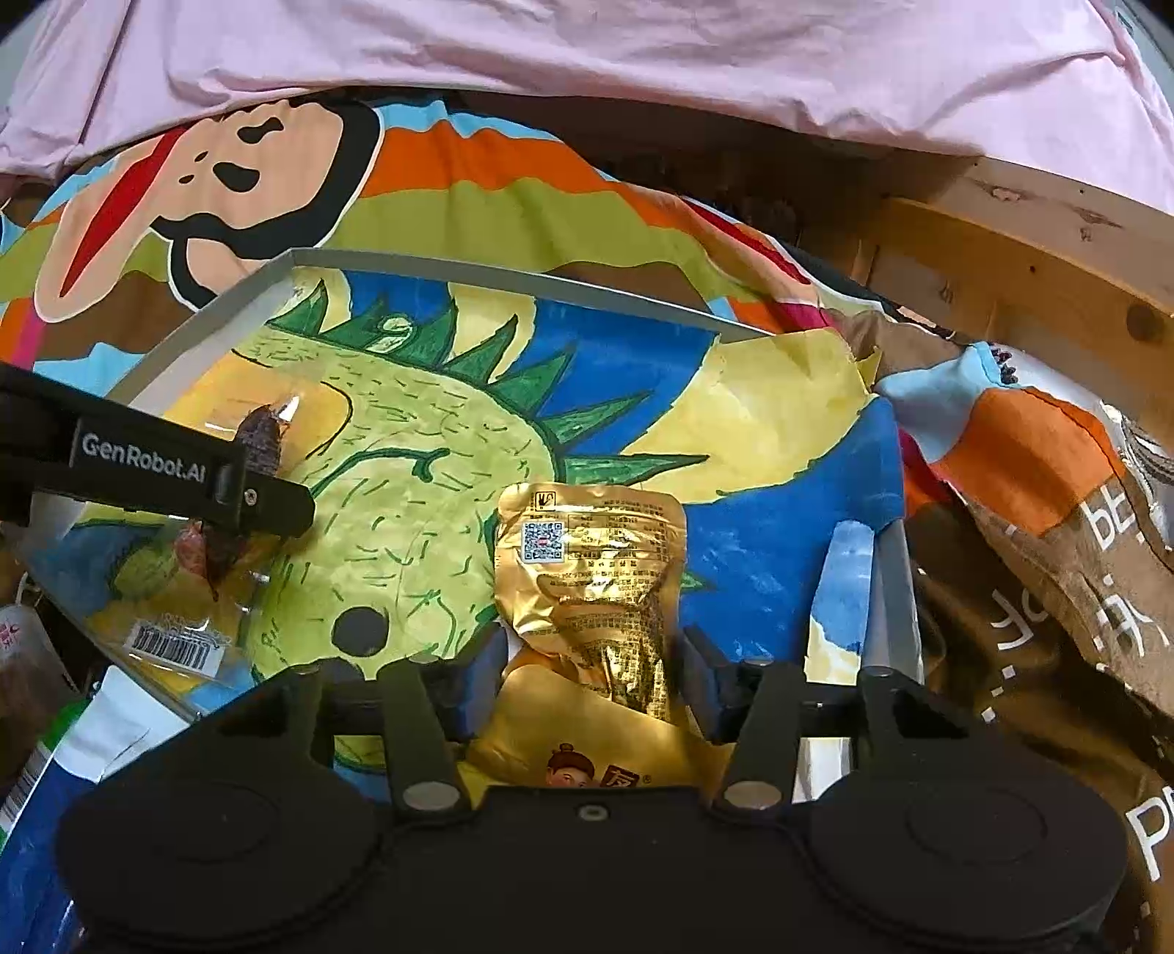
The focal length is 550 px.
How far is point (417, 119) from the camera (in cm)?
35.9
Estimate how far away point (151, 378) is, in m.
0.219
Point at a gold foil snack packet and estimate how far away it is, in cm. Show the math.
Pixel: (588, 561)
Opposite edges: (495, 588), (677, 606)
Size in pixels = √((677 - 495)² + (606 - 588)²) = 183 px
Actual size ≈ 5.0 cm
Distance = focal length · actual size / size in pixels = 550 · 5.0 / 183 = 15.0 cm
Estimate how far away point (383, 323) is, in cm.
29.7
